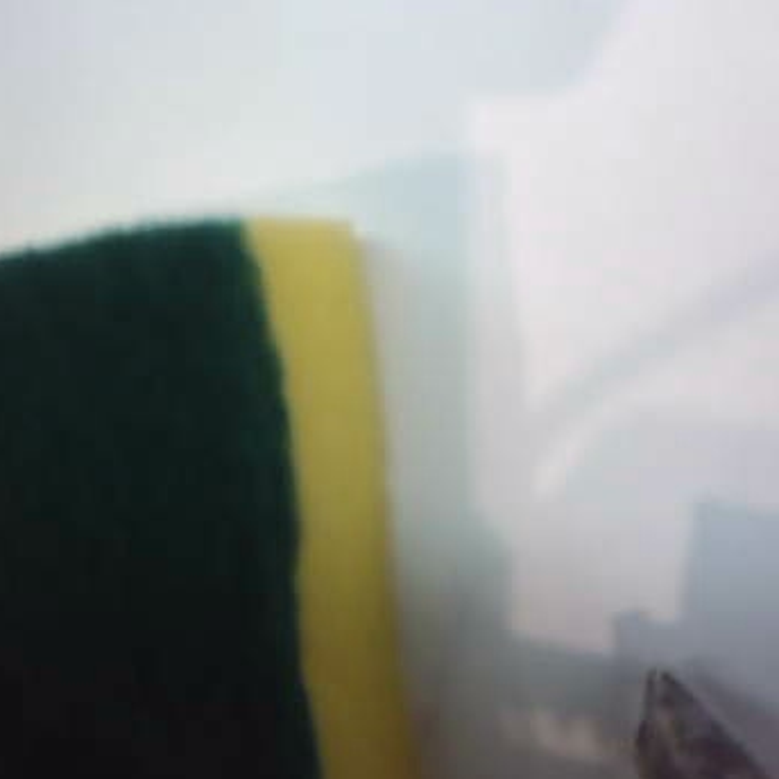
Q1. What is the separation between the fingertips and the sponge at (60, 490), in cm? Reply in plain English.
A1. 2.9 centimeters, roughly.

